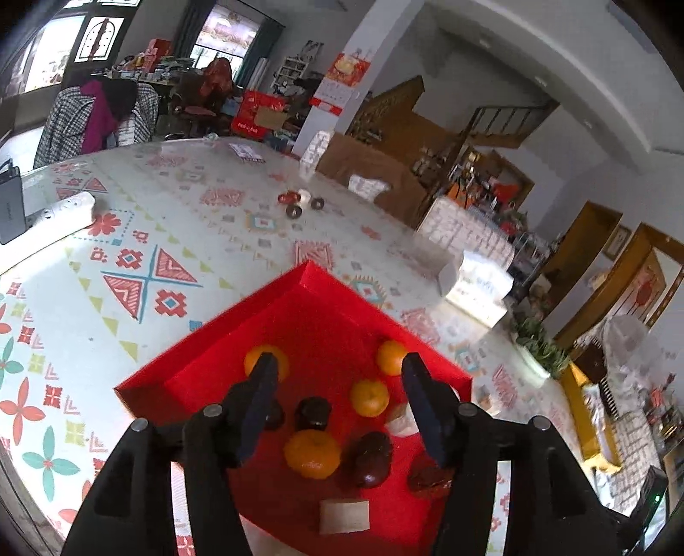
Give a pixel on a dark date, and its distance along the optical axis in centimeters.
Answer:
(371,459), 15.0 centimeters

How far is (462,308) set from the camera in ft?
1.55

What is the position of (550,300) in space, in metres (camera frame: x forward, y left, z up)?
(2.817, -2.885, -0.272)

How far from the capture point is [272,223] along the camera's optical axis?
0.40 m

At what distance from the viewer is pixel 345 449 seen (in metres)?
0.17

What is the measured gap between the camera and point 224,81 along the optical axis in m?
2.42

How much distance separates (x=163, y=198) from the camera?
316 mm

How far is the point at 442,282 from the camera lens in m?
0.50

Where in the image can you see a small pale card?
[344, 517]

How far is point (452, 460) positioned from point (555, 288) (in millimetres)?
4090

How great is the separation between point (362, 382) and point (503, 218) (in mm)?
3087

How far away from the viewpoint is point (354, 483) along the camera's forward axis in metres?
0.15

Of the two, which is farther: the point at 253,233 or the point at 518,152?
the point at 518,152

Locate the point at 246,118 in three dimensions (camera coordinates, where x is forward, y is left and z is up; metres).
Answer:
(2.247, 0.981, 1.662)

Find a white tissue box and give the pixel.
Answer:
(480, 286)

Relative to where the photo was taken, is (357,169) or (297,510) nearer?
(297,510)

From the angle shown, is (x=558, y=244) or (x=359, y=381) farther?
(x=558, y=244)

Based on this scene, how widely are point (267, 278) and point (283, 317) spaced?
0.204 ft

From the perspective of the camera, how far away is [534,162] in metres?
3.52

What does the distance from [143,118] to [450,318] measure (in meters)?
1.13
